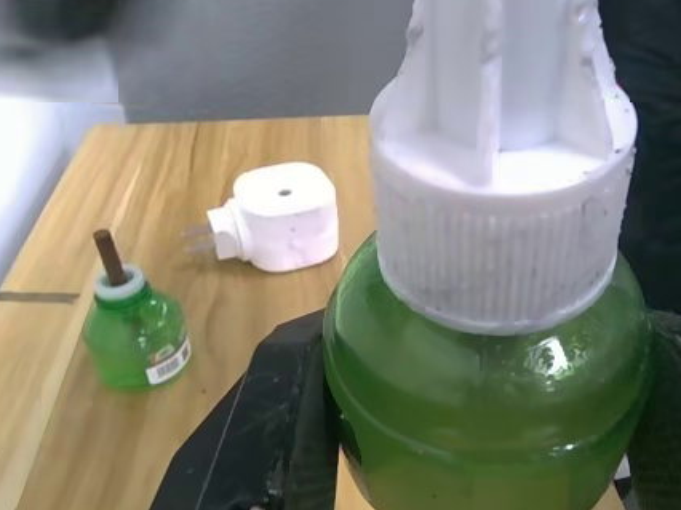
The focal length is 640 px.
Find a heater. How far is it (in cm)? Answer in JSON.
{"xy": [277, 216], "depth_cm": 35.4}
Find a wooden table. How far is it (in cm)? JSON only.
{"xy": [26, 424], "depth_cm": 29.0}
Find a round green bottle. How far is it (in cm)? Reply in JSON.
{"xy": [486, 424], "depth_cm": 6.6}
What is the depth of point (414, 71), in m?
0.06
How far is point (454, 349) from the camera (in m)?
0.06
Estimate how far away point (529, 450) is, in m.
0.07
